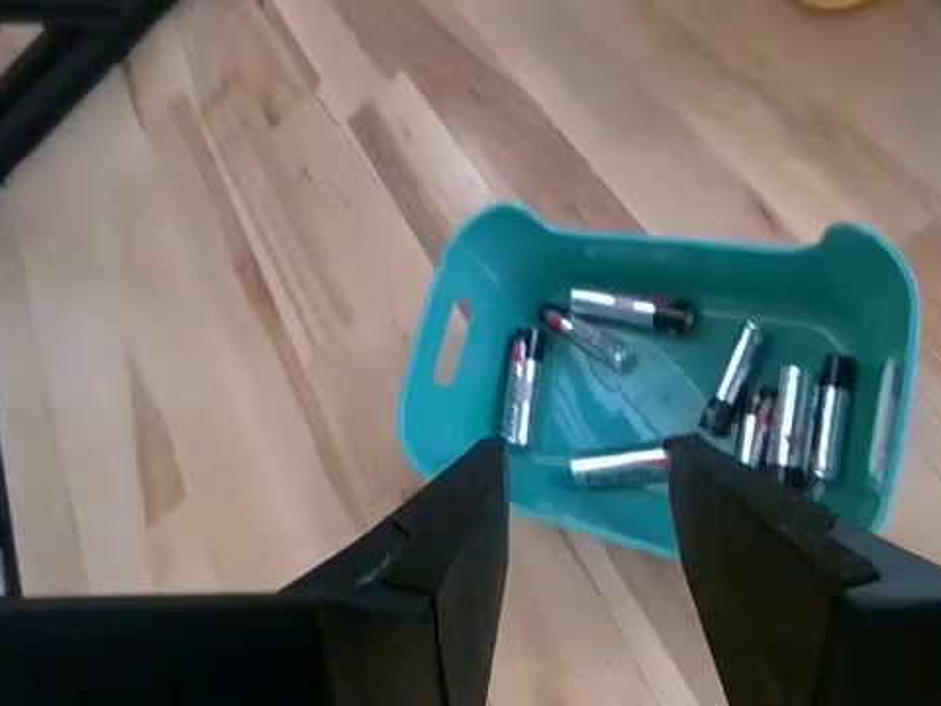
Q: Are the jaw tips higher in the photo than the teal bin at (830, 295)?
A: no
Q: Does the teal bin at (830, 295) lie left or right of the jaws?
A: right
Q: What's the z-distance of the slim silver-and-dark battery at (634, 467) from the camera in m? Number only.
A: 0.238
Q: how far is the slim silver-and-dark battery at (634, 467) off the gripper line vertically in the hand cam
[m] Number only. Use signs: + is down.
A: 0.067
